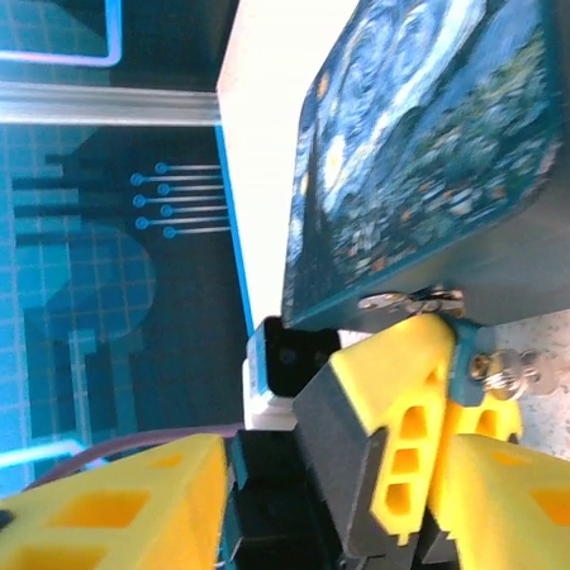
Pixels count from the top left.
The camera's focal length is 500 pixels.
Question: In the frame, are the jaws right or left of the key at (514,375)?
Answer: left

Question: Determine whether a 20 mm forward translation of the gripper moves the fingertips beyond the point level with the key at (514,375). Reply YES or NO.
Answer: NO

Question: As the camera sees it, how much left or right, up or down, and forward or back does the key at (514,375) need to travel to get to the padlock at (475,365)? Roughly is fine.
Answer: left 11 mm, up 3 mm and forward 1 mm

